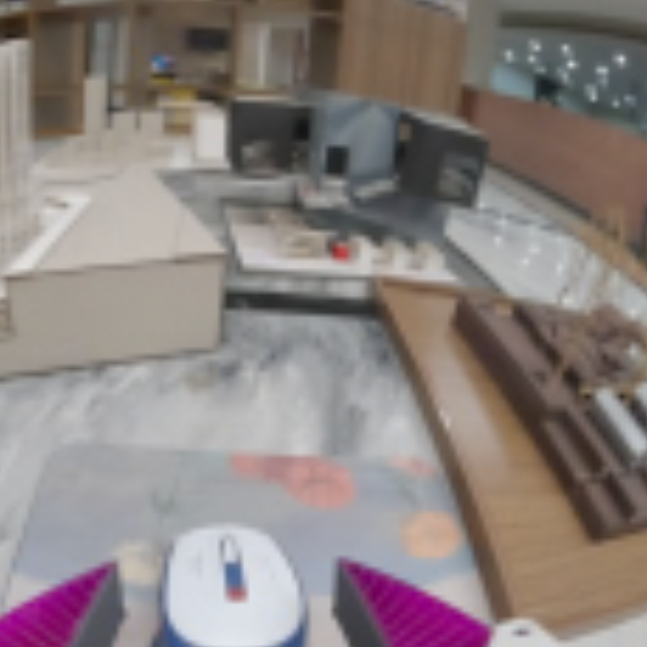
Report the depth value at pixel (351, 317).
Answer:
It's 51.8 cm away.
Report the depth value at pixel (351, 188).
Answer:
It's 62.0 cm away.
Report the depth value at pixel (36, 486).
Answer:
It's 24.6 cm away.
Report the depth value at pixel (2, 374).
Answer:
It's 32.1 cm away.
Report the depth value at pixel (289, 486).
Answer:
It's 29.2 cm away.
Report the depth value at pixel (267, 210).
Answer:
It's 73.5 cm away.
